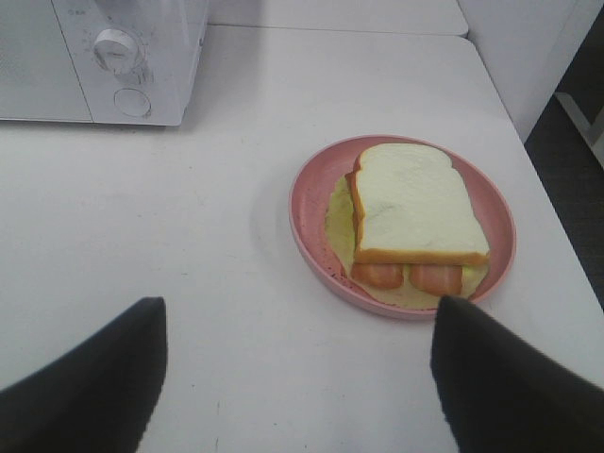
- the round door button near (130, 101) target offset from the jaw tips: 0.168 m to the left, 0.001 m up, 0.397 m forward.
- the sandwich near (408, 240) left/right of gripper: Right.
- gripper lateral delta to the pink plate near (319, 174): 0.025 m to the right.
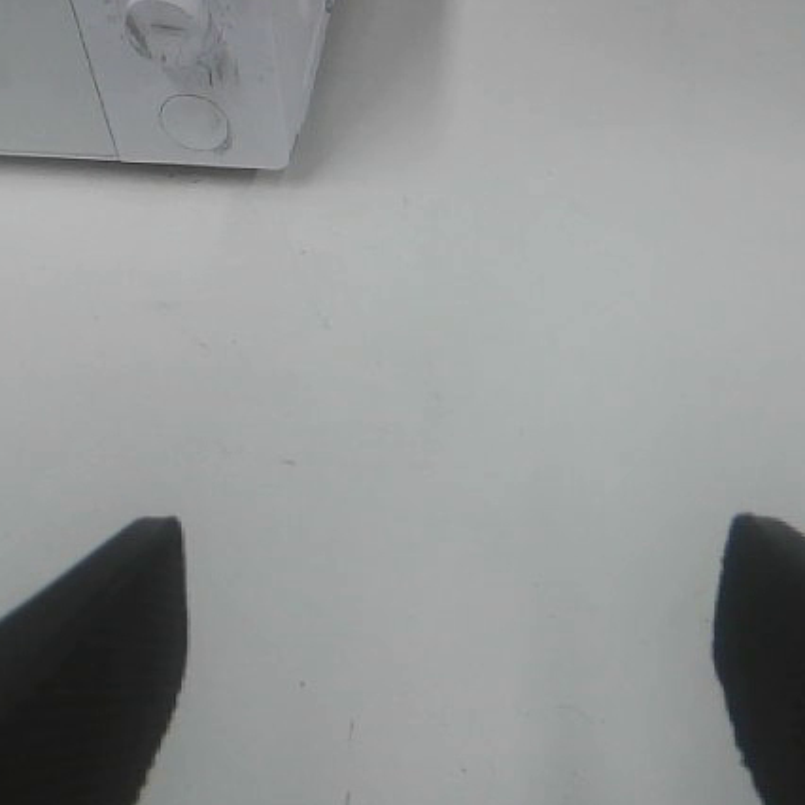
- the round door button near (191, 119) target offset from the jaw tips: 0.128 m to the left, 0.002 m up, 0.405 m forward.
